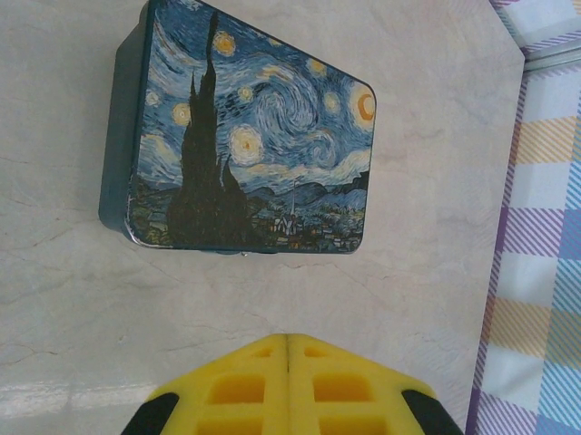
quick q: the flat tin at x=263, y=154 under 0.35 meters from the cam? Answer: Yes.
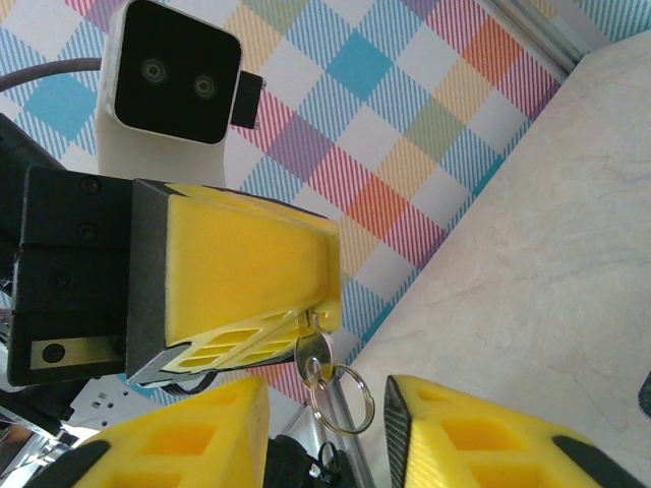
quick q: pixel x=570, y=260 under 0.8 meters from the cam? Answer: Yes.
